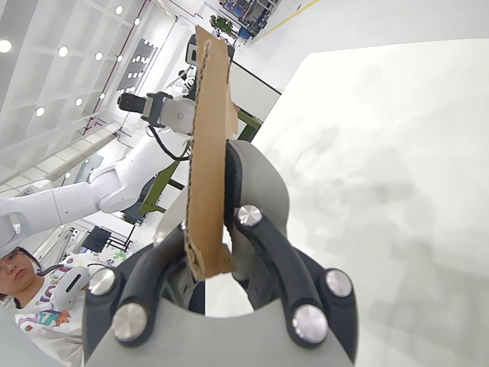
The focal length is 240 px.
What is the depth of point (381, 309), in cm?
20.0
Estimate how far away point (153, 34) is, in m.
6.166
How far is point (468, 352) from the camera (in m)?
0.135
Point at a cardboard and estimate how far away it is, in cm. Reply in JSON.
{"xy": [215, 112], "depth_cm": 9.9}
